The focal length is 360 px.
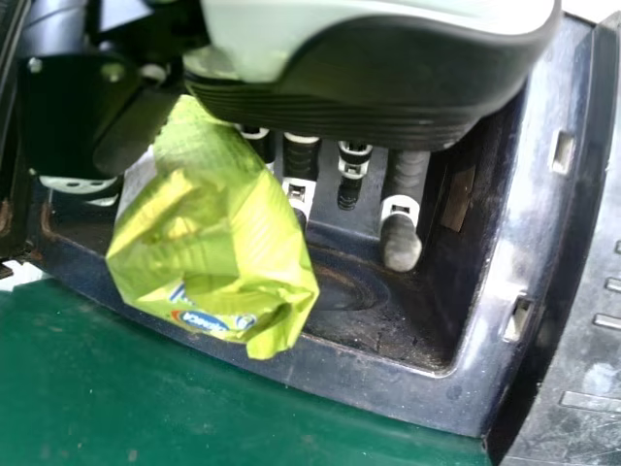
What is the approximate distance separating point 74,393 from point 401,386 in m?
0.18

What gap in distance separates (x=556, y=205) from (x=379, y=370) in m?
0.13

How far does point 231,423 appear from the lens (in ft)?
0.52

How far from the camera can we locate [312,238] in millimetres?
480

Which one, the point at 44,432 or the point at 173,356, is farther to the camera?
the point at 173,356

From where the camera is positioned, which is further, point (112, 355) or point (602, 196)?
point (112, 355)

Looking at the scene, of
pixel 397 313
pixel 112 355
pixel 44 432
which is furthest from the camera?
pixel 397 313

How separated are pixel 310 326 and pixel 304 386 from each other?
36mm

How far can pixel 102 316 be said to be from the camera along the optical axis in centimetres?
21.6

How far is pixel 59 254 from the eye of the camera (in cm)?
22.5

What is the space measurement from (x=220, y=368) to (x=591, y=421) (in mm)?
215

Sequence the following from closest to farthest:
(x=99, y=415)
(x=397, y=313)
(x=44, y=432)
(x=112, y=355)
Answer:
1. (x=44, y=432)
2. (x=99, y=415)
3. (x=112, y=355)
4. (x=397, y=313)

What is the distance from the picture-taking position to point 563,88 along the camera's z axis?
156 millimetres

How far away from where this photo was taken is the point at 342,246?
473 millimetres

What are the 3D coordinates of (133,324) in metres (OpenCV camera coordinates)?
(-0.134, 0.080, 0.221)

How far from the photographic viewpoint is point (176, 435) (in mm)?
140

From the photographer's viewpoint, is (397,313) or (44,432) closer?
(44,432)

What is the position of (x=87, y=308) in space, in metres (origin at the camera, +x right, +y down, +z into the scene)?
(-0.172, 0.072, 0.218)

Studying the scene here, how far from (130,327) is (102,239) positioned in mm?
73

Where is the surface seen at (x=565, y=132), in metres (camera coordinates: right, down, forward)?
(0.127, -0.041, 0.157)

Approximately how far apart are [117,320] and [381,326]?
186mm

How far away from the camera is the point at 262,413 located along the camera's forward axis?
0.17 metres

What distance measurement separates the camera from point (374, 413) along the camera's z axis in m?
0.18
